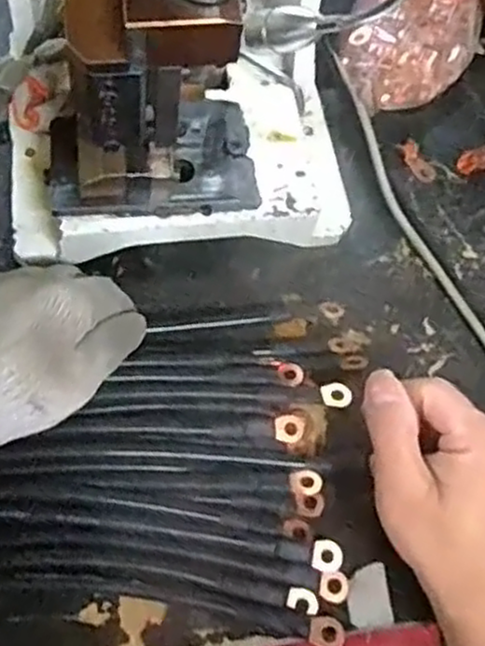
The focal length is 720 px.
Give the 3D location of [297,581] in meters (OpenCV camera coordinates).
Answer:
(0.028, 0.141, 0.434)

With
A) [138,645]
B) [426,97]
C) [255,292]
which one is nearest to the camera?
[138,645]

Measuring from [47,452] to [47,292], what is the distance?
0.095 m

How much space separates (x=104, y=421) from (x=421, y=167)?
1.005 feet

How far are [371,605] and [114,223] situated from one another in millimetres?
266

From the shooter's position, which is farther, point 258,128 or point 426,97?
point 426,97

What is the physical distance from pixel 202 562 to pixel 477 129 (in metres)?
0.384

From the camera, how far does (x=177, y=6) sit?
1.050 ft

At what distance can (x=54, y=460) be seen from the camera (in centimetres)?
42.7

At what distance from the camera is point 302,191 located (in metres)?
0.481

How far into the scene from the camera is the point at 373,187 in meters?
0.549

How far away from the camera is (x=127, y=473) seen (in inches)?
17.25

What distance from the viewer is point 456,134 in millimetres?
576

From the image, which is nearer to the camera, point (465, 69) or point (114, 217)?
point (114, 217)

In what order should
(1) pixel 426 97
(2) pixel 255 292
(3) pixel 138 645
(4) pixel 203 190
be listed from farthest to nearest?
(1) pixel 426 97, (2) pixel 255 292, (4) pixel 203 190, (3) pixel 138 645

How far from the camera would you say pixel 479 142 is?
57.6 cm

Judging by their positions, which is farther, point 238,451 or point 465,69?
point 465,69

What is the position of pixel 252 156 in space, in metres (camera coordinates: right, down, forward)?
(0.006, -0.115, 0.486)

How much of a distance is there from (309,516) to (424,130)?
1.011 ft

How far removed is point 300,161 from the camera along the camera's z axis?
0.490 metres

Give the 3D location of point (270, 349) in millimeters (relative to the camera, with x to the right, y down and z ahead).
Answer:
(16, 14, 480)

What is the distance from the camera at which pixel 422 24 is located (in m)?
0.584

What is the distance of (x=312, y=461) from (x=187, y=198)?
0.587 ft
